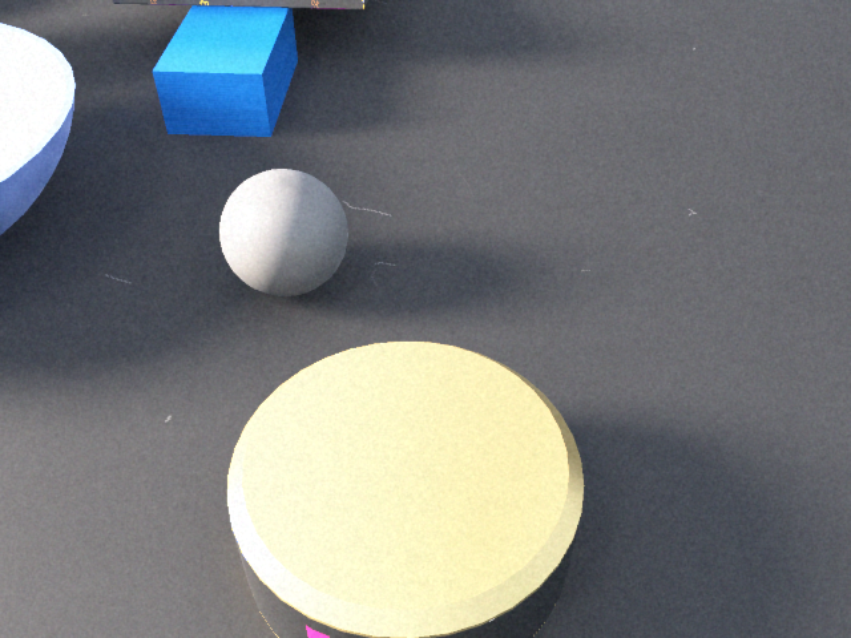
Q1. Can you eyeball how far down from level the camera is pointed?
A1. 44°

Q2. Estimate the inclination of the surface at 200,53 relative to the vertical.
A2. 90°

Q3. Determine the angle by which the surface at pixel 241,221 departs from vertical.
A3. 41°

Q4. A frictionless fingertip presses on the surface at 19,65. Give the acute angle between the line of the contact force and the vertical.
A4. 61°

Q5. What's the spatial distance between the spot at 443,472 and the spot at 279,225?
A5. 10.5 centimeters

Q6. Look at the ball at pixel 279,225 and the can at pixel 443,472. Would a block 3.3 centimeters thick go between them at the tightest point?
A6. yes

